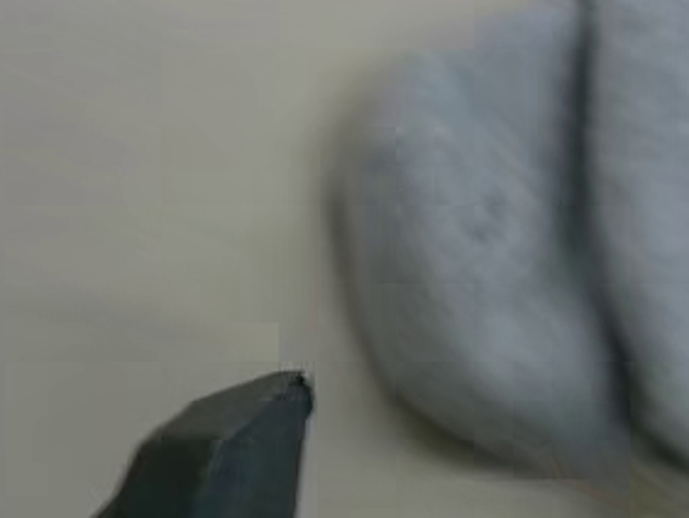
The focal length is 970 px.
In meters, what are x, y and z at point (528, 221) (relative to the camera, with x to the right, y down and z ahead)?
(0.028, -0.006, 0.143)

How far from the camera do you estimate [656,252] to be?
0.143 m

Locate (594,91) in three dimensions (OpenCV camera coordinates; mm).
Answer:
(42, -28, 157)

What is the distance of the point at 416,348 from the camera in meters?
0.131

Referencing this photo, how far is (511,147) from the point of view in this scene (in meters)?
0.148

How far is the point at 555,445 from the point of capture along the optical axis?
131mm

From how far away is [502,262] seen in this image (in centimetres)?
13.9

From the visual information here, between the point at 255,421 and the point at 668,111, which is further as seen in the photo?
the point at 668,111

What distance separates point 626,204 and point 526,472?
46 millimetres

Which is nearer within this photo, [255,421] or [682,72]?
[255,421]

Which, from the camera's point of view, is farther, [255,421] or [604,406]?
[604,406]

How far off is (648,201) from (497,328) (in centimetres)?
3.5

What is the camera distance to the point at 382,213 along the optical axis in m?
0.139

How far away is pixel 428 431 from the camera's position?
0.422ft

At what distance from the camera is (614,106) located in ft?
0.513

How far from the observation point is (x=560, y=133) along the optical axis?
5.97 inches

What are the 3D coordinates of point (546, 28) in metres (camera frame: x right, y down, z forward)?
(0.034, -0.039, 0.162)

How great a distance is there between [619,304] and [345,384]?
0.043 meters

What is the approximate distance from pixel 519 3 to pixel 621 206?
4.3cm

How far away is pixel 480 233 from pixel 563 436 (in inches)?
1.25
